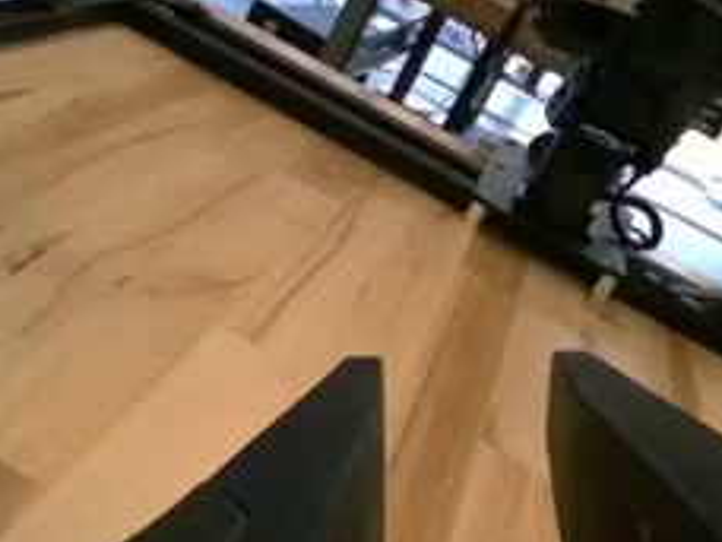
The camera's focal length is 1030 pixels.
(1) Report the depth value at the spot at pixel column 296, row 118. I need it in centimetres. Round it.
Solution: About 77 centimetres.
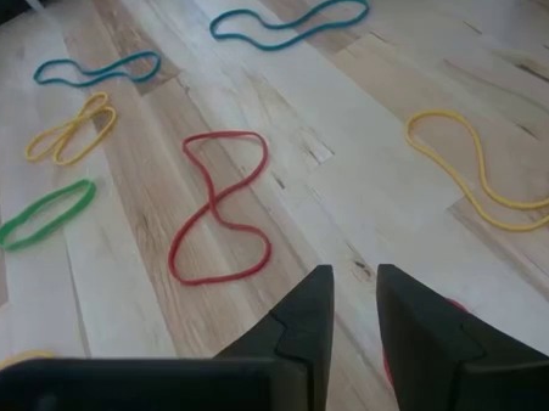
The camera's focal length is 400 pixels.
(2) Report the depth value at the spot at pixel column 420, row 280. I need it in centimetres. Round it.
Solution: About 18 centimetres.
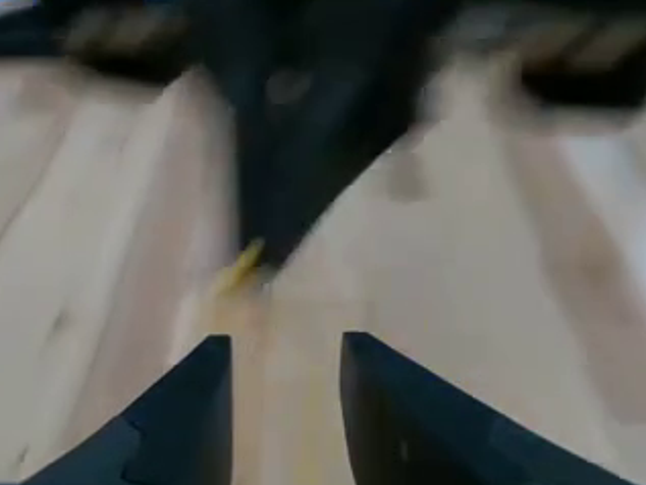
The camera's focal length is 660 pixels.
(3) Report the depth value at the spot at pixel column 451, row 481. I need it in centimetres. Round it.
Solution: About 7 centimetres.
